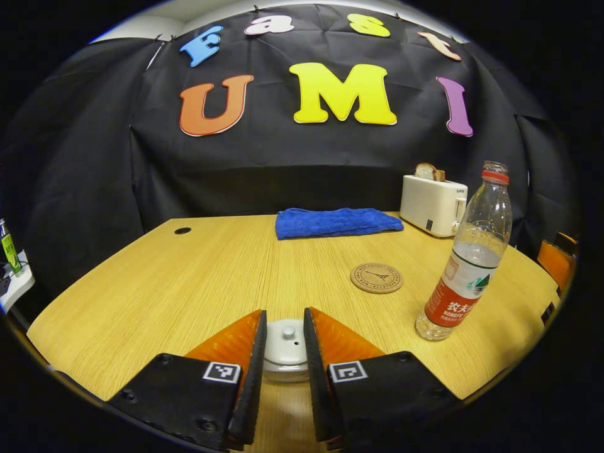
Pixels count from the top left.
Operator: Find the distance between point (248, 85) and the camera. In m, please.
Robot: 0.503 m.
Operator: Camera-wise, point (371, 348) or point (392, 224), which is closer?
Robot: Point (371, 348).
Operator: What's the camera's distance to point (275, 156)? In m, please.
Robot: 0.567 m.
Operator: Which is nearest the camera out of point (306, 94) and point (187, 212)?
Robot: Point (306, 94).
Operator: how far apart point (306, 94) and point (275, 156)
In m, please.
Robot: 0.266 m.
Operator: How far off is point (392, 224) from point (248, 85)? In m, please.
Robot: 0.687 m.
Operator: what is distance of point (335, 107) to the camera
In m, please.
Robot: 0.506 m.
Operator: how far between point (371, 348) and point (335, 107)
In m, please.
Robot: 0.649 m.
